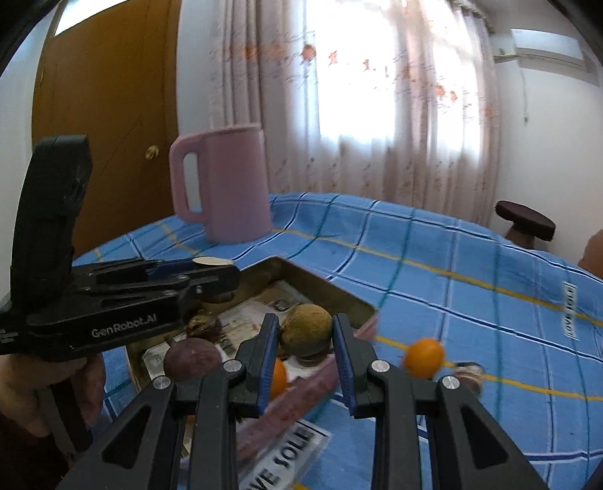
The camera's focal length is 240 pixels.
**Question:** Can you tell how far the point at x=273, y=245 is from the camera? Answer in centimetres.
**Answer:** approx. 40.8 cm

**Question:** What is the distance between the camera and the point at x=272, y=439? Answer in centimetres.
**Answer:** approx. 12.7 cm

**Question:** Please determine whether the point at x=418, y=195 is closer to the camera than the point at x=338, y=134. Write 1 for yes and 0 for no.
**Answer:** 0

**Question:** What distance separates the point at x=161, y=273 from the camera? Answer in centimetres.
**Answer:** approx. 15.5 cm

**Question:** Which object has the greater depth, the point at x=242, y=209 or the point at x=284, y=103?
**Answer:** the point at x=284, y=103

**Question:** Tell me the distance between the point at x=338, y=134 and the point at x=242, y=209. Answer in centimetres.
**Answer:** approx. 90.0 cm

